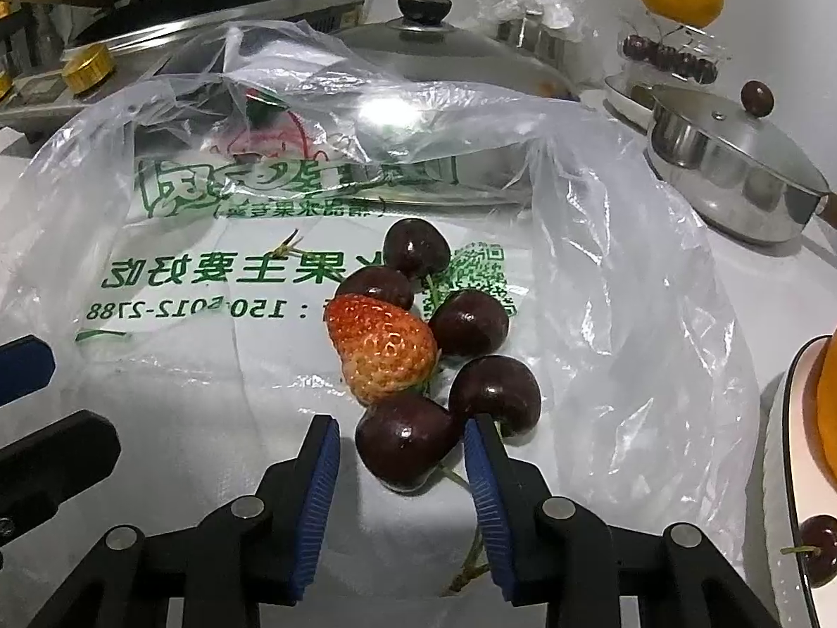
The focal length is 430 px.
(1) Should someone behind the camera, looking the same way, grab the pot near x=745, y=177 with their left or right hand to avoid reaching across their body?
Solution: right
(2) Suppose a haze effect is added that grows stronger toward the top of the picture; which of the strawberry near x=389, y=351 or the large lid near x=420, y=46 looks hazier?
Solution: the large lid
(3) Using a depth slice that isolates whichever of the strawberry near x=389, y=351 and the large lid near x=420, y=46 is nearer, would the slice contain the large lid near x=420, y=46?
Solution: no
